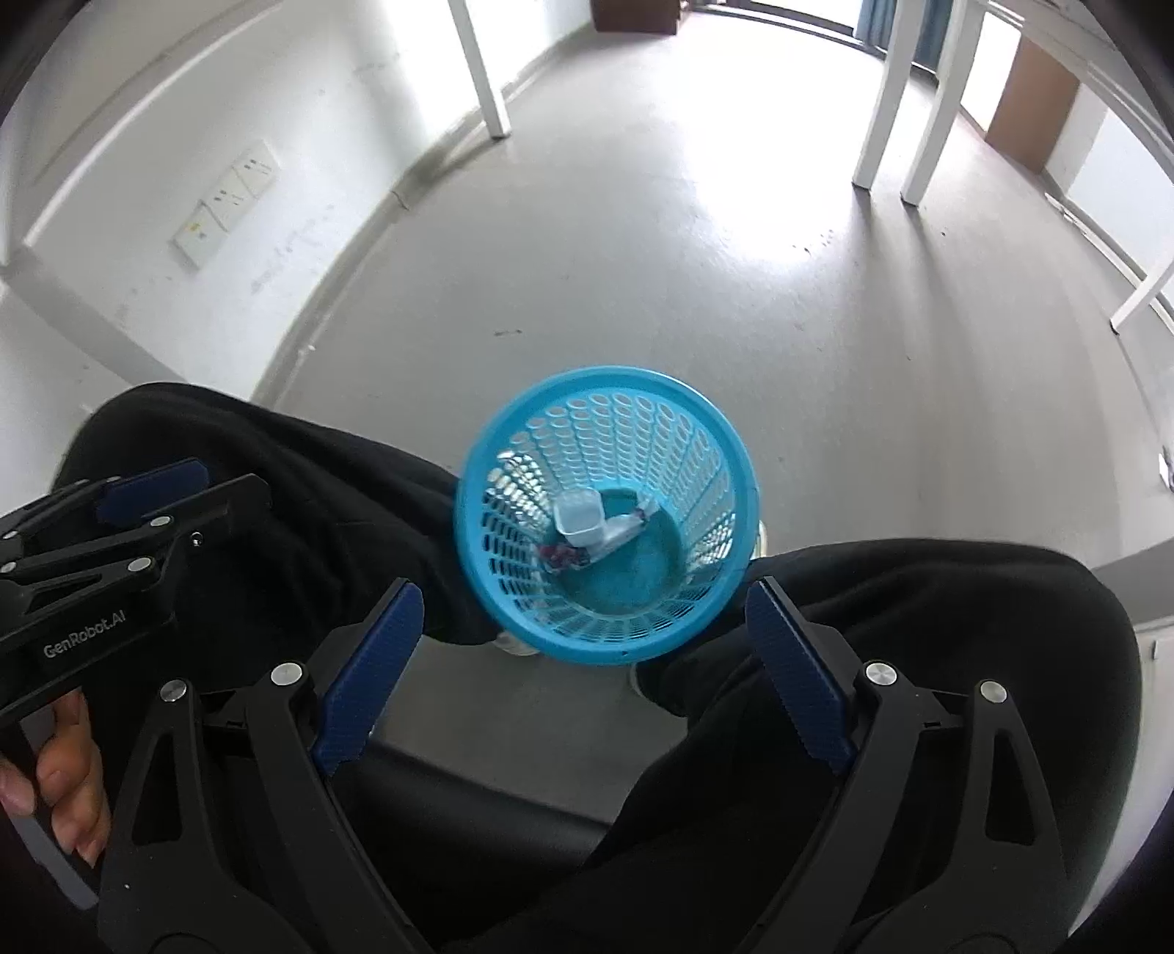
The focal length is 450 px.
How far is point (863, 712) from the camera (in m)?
0.06
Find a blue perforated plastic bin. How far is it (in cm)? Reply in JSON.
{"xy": [621, 432], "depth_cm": 51.0}
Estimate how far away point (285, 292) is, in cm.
71.5
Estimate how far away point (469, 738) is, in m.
0.53
